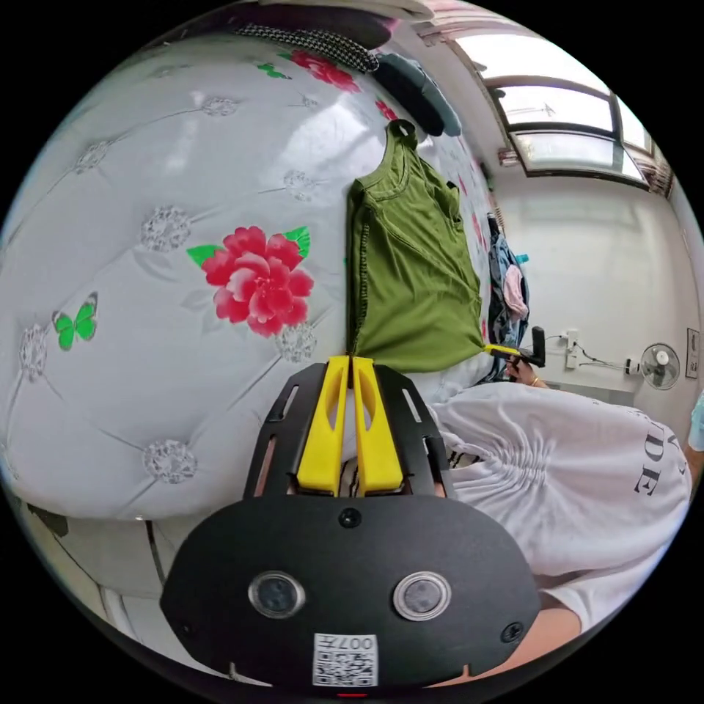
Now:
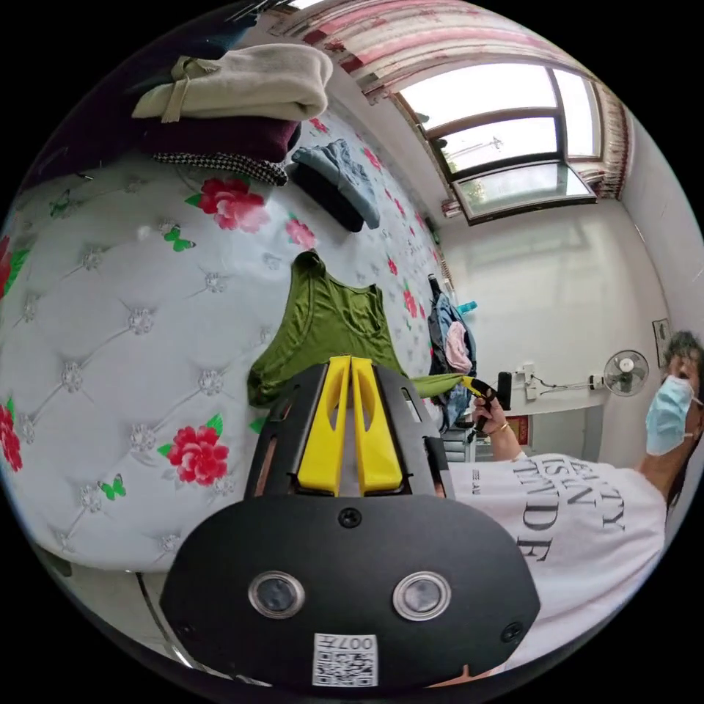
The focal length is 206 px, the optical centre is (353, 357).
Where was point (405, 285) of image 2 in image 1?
[473, 210]
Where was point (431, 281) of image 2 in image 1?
[490, 220]
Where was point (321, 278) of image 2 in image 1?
[415, 154]
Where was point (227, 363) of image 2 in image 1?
[327, 178]
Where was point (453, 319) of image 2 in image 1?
[511, 262]
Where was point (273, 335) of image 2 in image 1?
[376, 178]
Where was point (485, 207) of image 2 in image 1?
[542, 162]
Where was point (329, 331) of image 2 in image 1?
[425, 205]
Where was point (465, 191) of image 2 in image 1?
[523, 144]
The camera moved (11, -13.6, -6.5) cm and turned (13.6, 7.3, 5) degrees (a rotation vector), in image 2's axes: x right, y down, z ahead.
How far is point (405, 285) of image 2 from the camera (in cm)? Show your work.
In image 1: (473, 210)
Lens distortion: too large to triangulate
Depth by eye ~ 84.4 cm
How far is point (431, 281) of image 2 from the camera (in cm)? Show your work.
In image 1: (490, 220)
Lens distortion: too large to triangulate
Depth by eye ~ 121.5 cm
